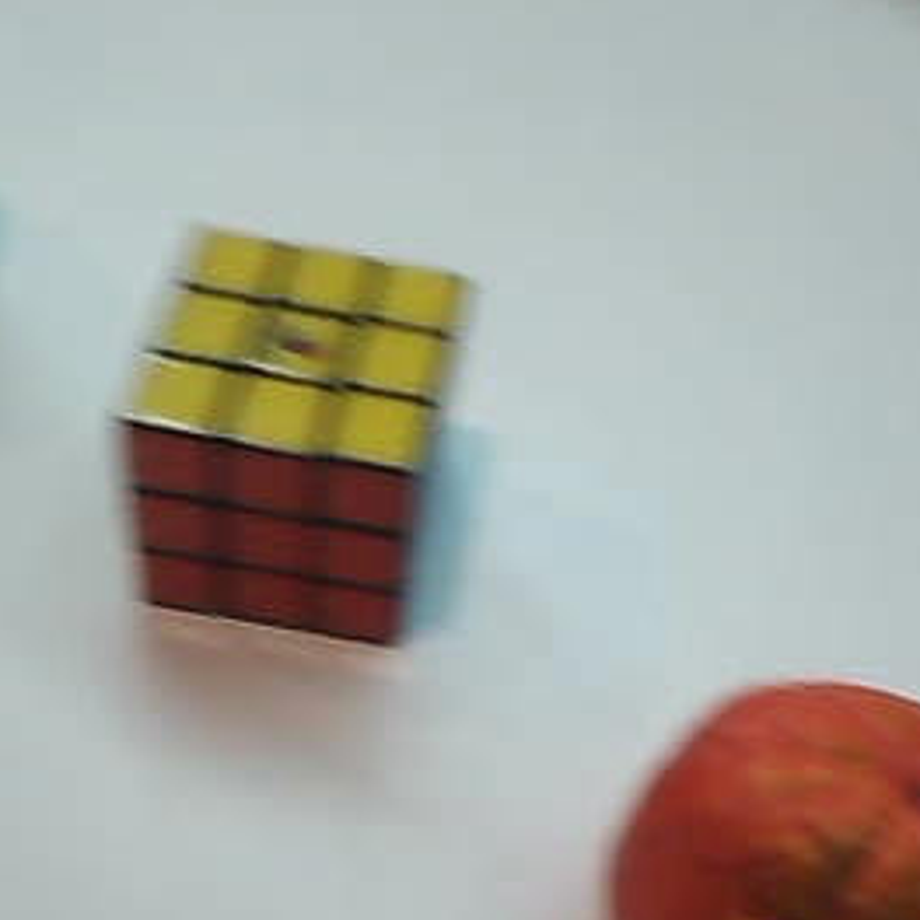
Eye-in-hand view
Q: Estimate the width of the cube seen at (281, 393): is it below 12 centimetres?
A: Yes.
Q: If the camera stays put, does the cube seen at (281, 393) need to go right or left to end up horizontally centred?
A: Right.
